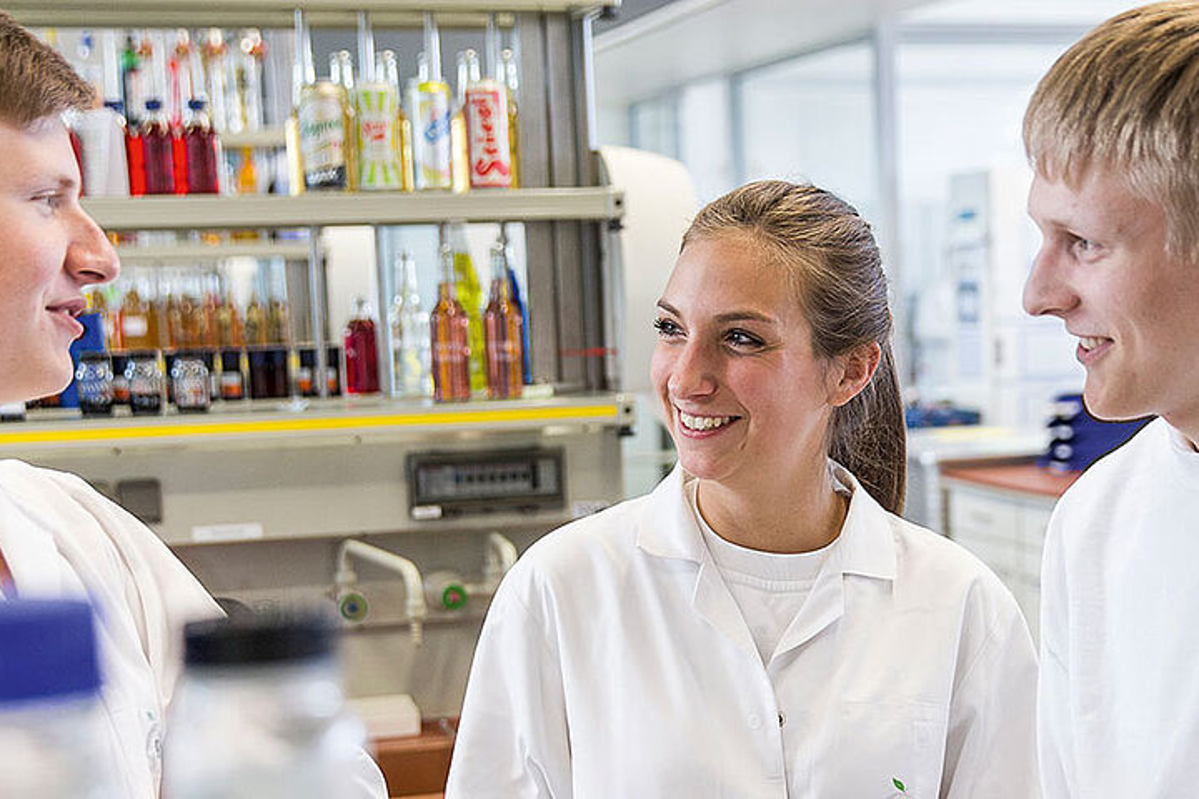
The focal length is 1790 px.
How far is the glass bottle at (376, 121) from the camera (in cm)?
331.1
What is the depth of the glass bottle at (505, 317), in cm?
352.1
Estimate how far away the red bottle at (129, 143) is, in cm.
334.4
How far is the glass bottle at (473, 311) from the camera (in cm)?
357.6
